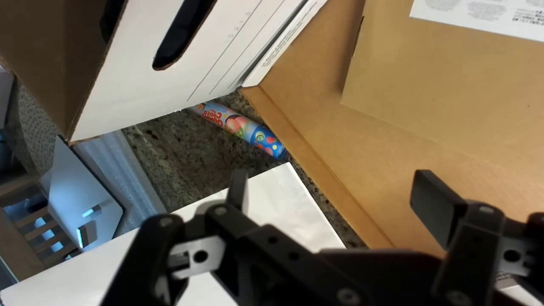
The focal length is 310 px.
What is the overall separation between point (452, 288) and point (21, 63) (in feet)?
1.32

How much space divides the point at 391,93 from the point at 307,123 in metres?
0.14

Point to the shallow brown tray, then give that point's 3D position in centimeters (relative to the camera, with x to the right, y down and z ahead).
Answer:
(361, 148), at (12.0, -0.6, 42.7)

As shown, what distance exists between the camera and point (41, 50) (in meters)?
0.34

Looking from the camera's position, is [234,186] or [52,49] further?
[52,49]

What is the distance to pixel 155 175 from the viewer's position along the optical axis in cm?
50.3

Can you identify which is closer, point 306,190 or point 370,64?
point 370,64

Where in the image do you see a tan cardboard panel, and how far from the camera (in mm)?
[450, 80], 305 mm

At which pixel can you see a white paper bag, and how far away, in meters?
(272, 204), 0.426 meters

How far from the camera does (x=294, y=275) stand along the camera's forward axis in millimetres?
78

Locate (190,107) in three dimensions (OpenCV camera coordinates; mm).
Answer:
(-142, -77, 527)

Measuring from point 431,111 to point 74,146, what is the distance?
59.7 cm

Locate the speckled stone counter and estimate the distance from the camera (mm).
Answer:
[178,161], 501 mm

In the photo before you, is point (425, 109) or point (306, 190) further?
point (306, 190)

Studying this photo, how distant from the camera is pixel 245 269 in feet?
0.31

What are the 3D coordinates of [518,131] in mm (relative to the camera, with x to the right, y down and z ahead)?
(231, -20, 295)

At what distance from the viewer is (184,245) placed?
0.355ft

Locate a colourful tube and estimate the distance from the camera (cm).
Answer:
[242,129], 48.6 cm

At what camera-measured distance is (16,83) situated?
617 millimetres

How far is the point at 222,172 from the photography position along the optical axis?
557mm

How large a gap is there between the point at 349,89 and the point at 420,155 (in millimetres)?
125

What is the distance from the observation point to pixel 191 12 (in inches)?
10.45
